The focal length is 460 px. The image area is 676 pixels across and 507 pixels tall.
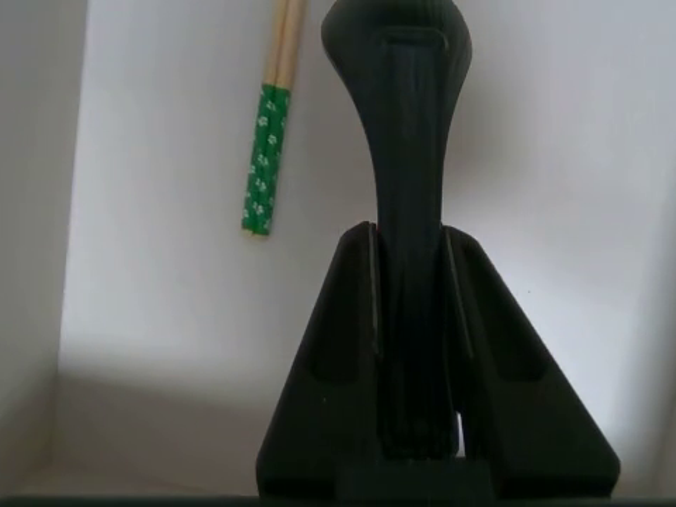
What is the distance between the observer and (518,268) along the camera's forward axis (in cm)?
22.6

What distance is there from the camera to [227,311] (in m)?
0.25

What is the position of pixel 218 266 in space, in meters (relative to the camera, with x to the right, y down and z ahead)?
(-0.063, 0.007, 0.251)

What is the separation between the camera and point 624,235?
0.681 ft

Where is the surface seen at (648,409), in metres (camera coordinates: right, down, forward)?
(0.157, 0.079, 0.220)

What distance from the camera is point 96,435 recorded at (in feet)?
0.95

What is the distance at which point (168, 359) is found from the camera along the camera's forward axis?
0.27m

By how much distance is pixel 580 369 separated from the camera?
229 mm

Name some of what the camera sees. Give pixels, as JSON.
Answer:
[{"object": "chopsticks", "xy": [271, 141]}]

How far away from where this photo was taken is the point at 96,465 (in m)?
0.30

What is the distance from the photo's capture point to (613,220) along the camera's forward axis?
208mm
